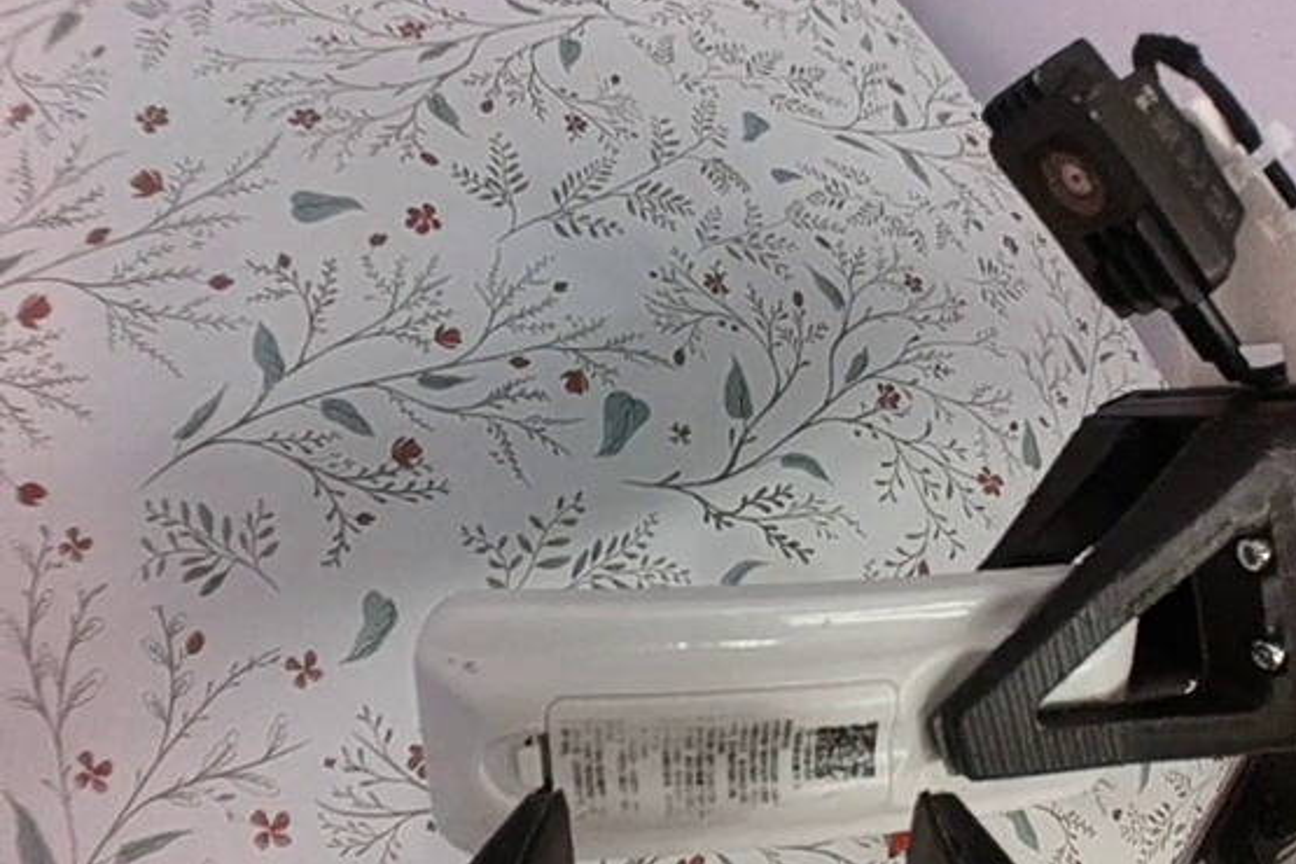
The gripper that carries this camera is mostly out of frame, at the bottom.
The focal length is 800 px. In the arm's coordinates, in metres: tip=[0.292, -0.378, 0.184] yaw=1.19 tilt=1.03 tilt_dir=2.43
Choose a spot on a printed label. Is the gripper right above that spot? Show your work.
Printed label: at (671, 757)
Spot straight below the gripper: (650, 834)
Gap right in the picture: about 0.001 m
Gap up in the picture: about 0.012 m
Picture right, in the arm's axes = (cos(yaw), sin(yaw)) = (cos(1.19), sin(1.19)) = (0.372, 0.928)
Picture up, in the arm's axes = (-sin(yaw), cos(yaw)) = (-0.928, 0.372)
Move = gap right * picture right + gap up * picture up = 0.001 * (0.372, 0.928) + 0.012 * (-0.928, 0.372) = (-0.011, 0.005) m
Target = tip + move = (0.292, -0.378) + (-0.011, 0.005) = (0.281, -0.373) m
Length of the move = sqrt((-0.011)^2 + 0.005^2) = 0.012 m
Lined up (within 0.02 m)? 0.012 < 0.02, so yes
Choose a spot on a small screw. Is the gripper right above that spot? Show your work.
Small screw: at (1252, 554)
Spot straight below the gripper: (650, 834)
Gap right in the picture: about 0.086 m
Gap up in the picture: about 0.040 m
Picture right, in the arm's axes = (cos(yaw), sin(yaw)) = (cos(1.19), sin(1.19)) = (0.372, 0.928)
Picture up, in the arm's axes = (-sin(yaw), cos(yaw)) = (-0.928, 0.372)
Move = gap right * picture right + gap up * picture up = 0.086 * (0.372, 0.928) + 0.040 * (-0.928, 0.372) = (-0.005, 0.095) m
Target = tip + move = (0.292, -0.378) + (-0.005, 0.095) = (0.287, -0.283) m
Length of the move = sqrt((-0.005)^2 + 0.095^2) = 0.095 m
Lined up (within 0.02 m)? 0.095 >= 0.02, so no
